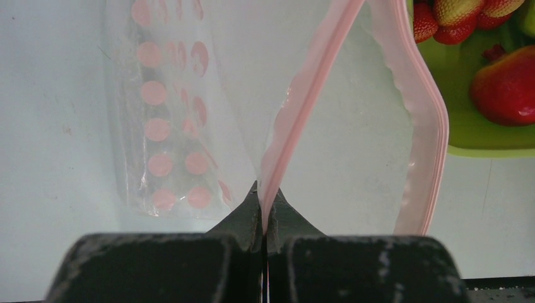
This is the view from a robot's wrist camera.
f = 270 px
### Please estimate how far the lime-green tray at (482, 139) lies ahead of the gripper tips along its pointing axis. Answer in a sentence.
To be level with the lime-green tray at (482, 139), the gripper must still advance 9.2 centimeters.

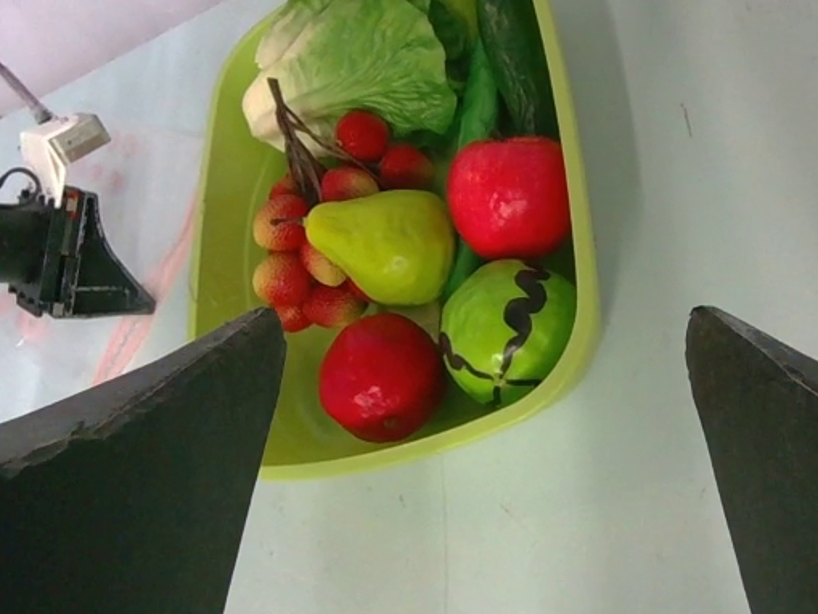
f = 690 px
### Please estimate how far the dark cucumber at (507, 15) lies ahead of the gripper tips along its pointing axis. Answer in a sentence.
To be level with the dark cucumber at (507, 15), the gripper must still advance 31.8 centimeters.

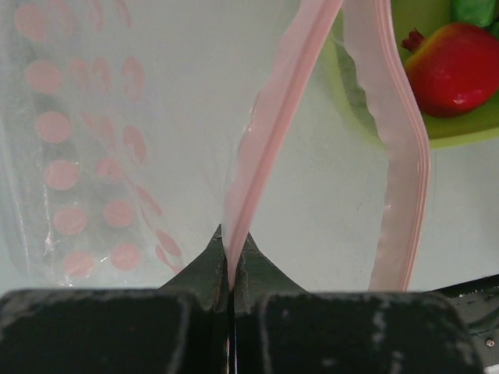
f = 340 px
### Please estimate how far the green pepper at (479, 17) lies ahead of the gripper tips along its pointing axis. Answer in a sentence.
To be level with the green pepper at (479, 17), the gripper must still advance 20.9 centimeters.

